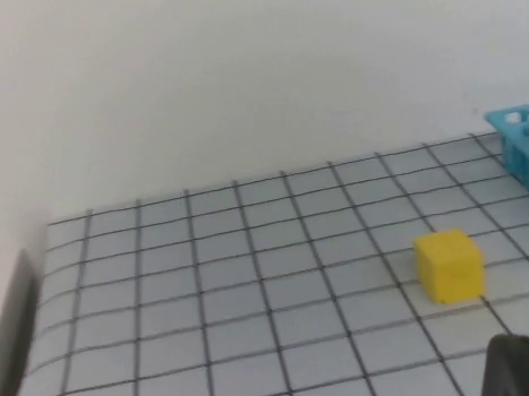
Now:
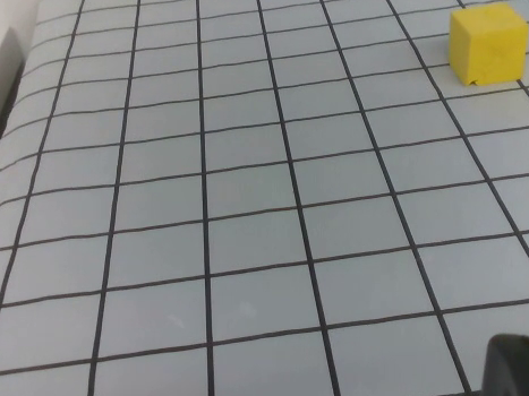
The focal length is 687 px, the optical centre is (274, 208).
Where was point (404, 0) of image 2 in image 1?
[372, 213]
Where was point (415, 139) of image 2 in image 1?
[397, 362]
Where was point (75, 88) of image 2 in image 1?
[88, 323]
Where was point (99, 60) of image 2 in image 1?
[106, 289]
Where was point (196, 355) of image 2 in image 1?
out of view
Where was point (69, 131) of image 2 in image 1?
[85, 370]
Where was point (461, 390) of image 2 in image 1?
out of view
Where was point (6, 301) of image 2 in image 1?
out of view
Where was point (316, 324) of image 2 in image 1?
out of view
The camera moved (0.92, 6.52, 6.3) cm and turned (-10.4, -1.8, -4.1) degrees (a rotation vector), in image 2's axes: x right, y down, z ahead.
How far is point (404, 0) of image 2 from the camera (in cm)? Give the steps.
Same point in image 1: (372, 213)
Lens distortion: small
With the camera's turn undone = (372, 213) rotated by (10.4, 1.8, 4.1) degrees = (400, 95)
Shift in y = 95 − 0 = 95 px
Pixels from centre = 95 − 208 = -113 px
Depth = (focal length × move down − pixels from centre × move ahead) / shift = (687 × 6.52 − (-113) × 6.3) / 95 = (4479.24 − (-711.9)) / 95 = 5191.14 / 95 = 54.6 cm
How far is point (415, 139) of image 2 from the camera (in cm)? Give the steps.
Same point in image 1: (397, 362)
Lens distortion: small
With the camera's turn undone = (397, 362) rotated by (10.4, 1.8, 4.1) degrees = (409, 244)
Shift in y = 244 − 139 = 105 px
Pixels from centre = 244 − 208 = 36 px
Depth = (focal length × move down − pixels from centre × move ahead) / shift = (687 × 6.52 − 36 × 6.3) / 105 = (4479.24 − 226.8) / 105 = 4252.44 / 105 = 40.5 cm
